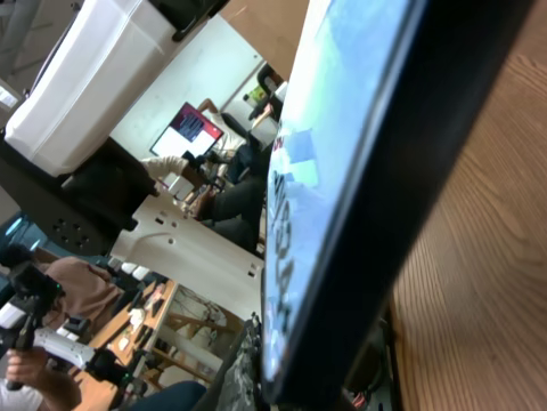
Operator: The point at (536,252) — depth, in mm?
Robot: I'd say 409 millimetres.
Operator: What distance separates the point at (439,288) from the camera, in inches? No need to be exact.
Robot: The camera is 19 inches from the point at (439,288).
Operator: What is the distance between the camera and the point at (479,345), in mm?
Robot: Close to 395 millimetres.
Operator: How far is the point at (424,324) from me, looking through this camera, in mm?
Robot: Looks like 471 millimetres.
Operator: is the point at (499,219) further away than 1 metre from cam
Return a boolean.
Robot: false
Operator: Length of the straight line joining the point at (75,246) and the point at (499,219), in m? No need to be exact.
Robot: That's roughly 0.50 metres.
